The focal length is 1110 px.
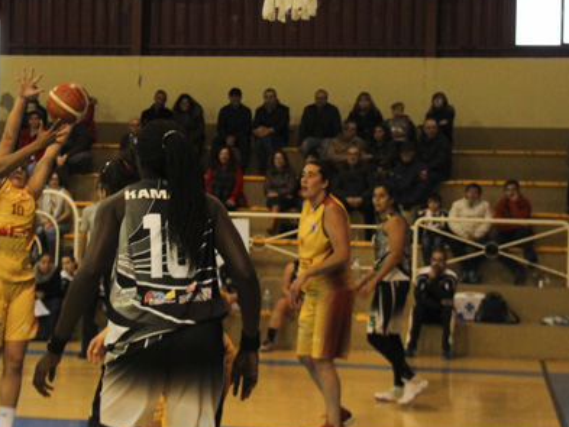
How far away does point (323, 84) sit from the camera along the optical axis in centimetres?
2021

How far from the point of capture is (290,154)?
63.6ft

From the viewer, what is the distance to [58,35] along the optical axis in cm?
2184

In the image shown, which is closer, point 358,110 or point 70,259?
point 70,259

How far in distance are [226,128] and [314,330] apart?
37.0 feet

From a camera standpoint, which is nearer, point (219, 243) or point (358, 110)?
point (219, 243)

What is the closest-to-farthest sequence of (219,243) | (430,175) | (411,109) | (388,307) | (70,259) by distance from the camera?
(219,243)
(388,307)
(70,259)
(430,175)
(411,109)

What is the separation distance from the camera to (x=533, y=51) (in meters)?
21.1

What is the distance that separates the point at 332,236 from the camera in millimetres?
7706

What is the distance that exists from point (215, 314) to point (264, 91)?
15.8 meters

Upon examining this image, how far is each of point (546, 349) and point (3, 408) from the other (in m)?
8.55

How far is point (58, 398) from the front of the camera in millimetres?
9443

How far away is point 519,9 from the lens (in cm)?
2110

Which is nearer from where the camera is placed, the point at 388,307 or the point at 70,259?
the point at 388,307

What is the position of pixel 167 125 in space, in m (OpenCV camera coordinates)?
(-0.46, -0.34, 4.29)

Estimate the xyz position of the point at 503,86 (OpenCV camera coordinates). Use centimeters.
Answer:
(384, -225, 1989)

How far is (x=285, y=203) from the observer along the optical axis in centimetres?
1652

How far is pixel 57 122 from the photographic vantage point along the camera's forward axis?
627 cm

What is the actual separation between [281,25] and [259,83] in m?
1.74

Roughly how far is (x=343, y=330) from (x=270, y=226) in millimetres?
8484

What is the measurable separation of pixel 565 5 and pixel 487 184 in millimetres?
5245

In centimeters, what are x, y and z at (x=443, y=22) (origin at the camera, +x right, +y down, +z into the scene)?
(300, -362, 2120)

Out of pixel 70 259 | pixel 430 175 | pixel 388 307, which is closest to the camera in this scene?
pixel 388 307
